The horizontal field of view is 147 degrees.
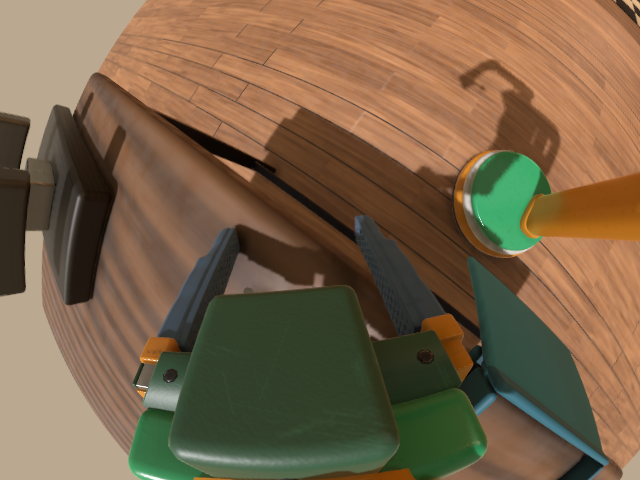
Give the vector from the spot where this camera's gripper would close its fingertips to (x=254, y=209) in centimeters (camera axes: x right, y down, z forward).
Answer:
(-2.9, -1.6, 0.1)

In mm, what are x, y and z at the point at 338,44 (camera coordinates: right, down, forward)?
(94, -998, 1002)

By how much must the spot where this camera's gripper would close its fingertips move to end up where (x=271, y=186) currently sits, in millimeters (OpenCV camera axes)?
(-207, -241, 950)

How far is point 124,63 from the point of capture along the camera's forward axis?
5.179ft

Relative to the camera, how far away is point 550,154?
751mm

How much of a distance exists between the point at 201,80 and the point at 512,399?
1.813 meters

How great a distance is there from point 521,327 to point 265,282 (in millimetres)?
243

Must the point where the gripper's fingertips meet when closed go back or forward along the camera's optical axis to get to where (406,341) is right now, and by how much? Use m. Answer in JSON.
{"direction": "back", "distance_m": 0.107}

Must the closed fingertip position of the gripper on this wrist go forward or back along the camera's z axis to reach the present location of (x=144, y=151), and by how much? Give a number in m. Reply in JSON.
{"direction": "forward", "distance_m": 0.034}

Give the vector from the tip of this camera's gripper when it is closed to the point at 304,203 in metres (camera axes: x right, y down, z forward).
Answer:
(-0.037, -0.121, 0.688)

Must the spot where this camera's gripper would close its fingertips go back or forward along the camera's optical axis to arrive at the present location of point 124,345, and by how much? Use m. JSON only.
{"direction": "forward", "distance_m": 0.061}

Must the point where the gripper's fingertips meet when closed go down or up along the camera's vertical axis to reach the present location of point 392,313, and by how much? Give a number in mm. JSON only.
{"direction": "down", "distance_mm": 37}

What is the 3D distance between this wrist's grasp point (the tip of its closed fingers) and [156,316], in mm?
169

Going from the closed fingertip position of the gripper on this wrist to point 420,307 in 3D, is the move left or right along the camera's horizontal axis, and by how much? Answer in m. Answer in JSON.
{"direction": "right", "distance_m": 0.053}

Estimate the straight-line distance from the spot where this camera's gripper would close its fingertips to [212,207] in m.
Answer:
0.068

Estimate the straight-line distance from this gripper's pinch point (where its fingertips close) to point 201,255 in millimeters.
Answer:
79

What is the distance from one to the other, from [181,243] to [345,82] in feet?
3.694

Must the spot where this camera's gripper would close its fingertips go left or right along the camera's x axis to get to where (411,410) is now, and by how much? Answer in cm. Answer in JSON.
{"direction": "right", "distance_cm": 3.6}

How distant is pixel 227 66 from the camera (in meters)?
1.184

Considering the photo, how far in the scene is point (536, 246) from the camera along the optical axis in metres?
0.800
